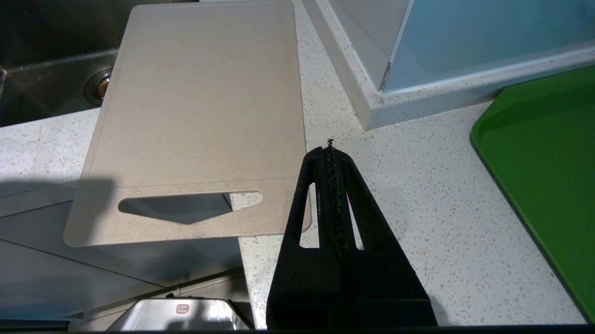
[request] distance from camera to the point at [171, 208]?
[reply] ~0.314 metres
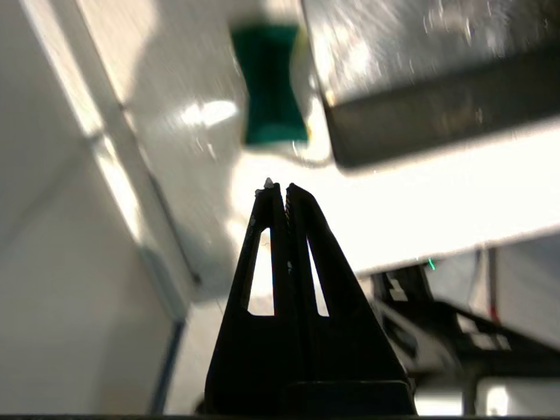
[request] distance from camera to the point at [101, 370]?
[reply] ~0.225 metres
